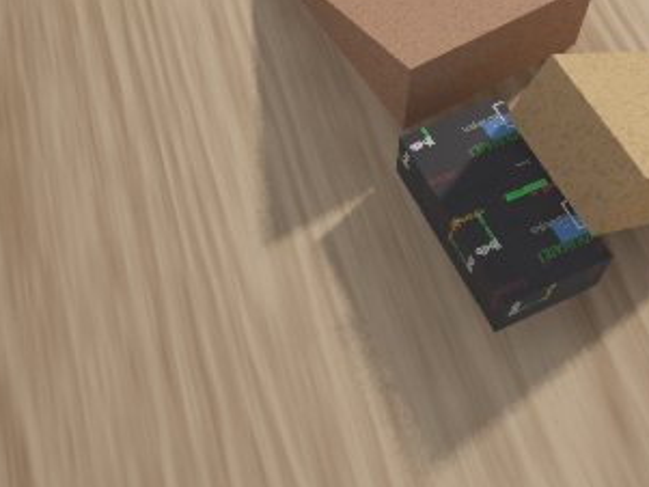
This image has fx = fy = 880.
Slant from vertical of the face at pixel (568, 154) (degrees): 24
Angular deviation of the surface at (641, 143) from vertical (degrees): 66
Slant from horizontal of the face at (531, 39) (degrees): 90
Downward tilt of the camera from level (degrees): 61
